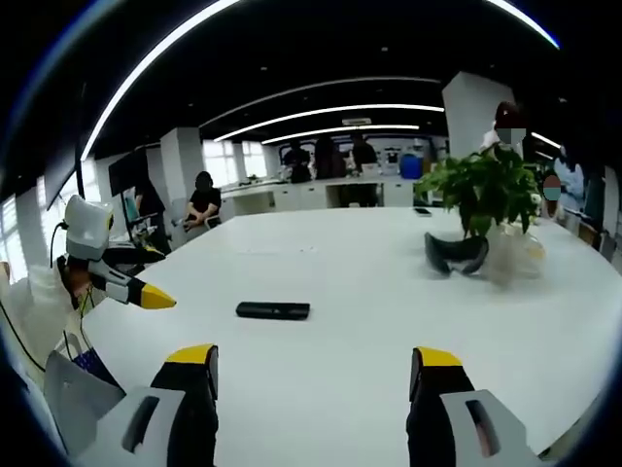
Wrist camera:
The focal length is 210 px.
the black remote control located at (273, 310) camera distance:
14.6 inches
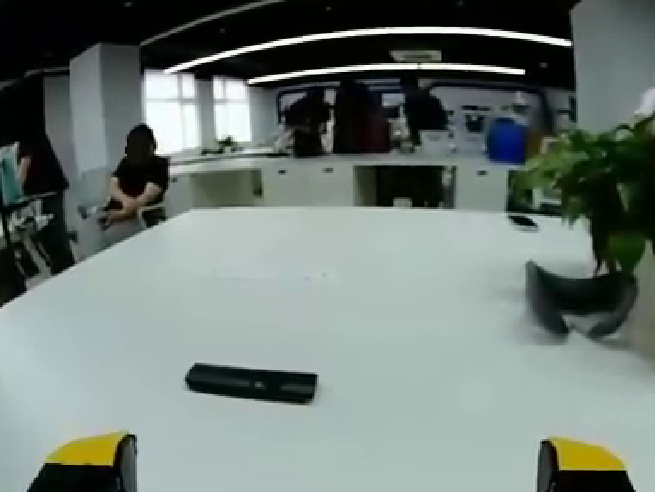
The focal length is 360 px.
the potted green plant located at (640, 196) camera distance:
13.2 inches
